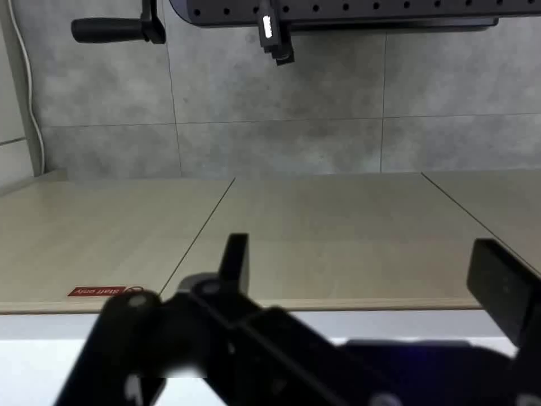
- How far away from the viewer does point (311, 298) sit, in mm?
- The camera is 490mm from point (311, 298).
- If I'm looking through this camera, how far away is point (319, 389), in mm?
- Point (319, 389) sits about 73mm away.
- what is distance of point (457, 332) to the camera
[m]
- Roughly 0.391m from the viewpoint.
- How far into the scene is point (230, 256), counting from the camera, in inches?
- The depth is 5.4in.
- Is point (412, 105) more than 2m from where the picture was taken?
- Nope
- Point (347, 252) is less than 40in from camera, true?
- Yep
